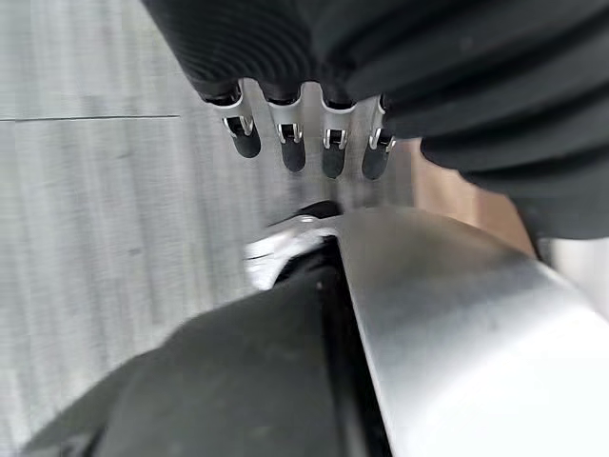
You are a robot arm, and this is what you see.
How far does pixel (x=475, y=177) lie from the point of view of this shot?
around 3.0 inches
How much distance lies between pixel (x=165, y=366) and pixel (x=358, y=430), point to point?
around 2.1 inches
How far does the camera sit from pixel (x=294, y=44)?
around 2.6 inches
